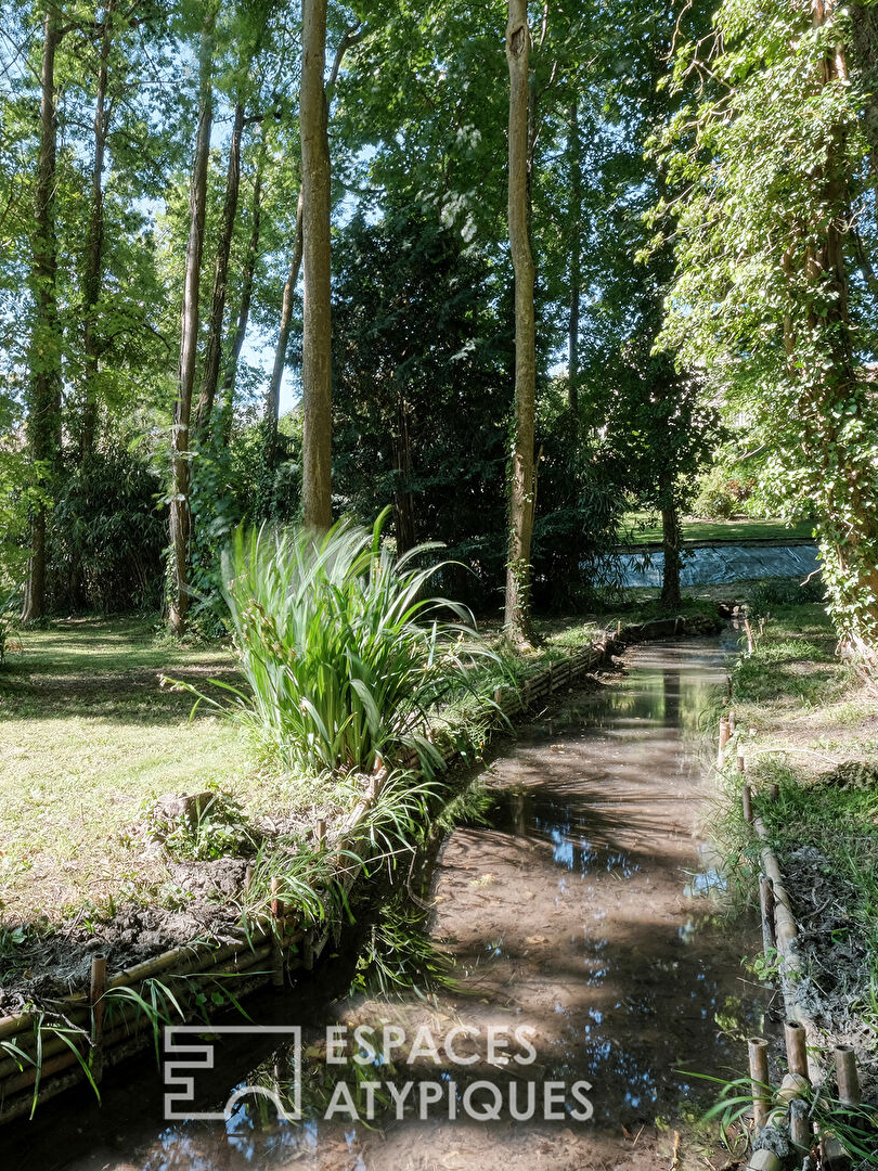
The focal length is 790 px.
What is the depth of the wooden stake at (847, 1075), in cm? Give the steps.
Edges: (843, 1045), (850, 1106)
Real span ≈ 13.8 cm
Span in the image = √((850 − 843)² + (1106 − 1045)²) = 61 px
Distance = focal length × real span ÷ span in the image = 790 × 13.8 ÷ 61 = 178.7 cm
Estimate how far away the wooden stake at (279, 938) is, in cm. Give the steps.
Edges: (276, 877), (279, 986)
Real span ≈ 39.2 cm
Span in the image = √((279 − 276)² + (986 − 877)²) = 109 px
Distance = focal length × real span ÷ span in the image = 790 × 39.2 ÷ 109 = 284.1 cm
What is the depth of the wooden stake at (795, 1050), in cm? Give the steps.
Edges: (795, 1023), (798, 1074)
Real span ≈ 12.1 cm
Span in the image = √((798 − 795)² + (1074 − 1023)²) = 51 px
Distance = focal length × real span ÷ span in the image = 790 × 12.1 ÷ 51 = 187.4 cm
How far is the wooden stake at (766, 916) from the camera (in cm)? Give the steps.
Edges: (765, 876), (768, 956)
Real span ≈ 29.8 cm
Span in the image = √((768 − 765)² + (956 − 876)²) = 80 px
Distance = focal length × real span ÷ span in the image = 790 × 29.8 ÷ 80 = 294.3 cm
